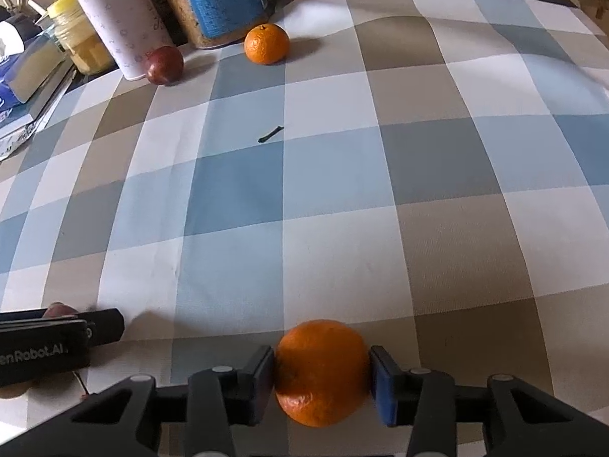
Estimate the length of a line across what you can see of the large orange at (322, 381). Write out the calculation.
True size ≈ 3.9 cm
Endpoints: (322, 319), (322, 427)
Size in the image = 427 - 319 = 108 px
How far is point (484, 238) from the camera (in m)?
0.187
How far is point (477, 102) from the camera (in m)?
0.231
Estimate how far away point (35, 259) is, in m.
0.242
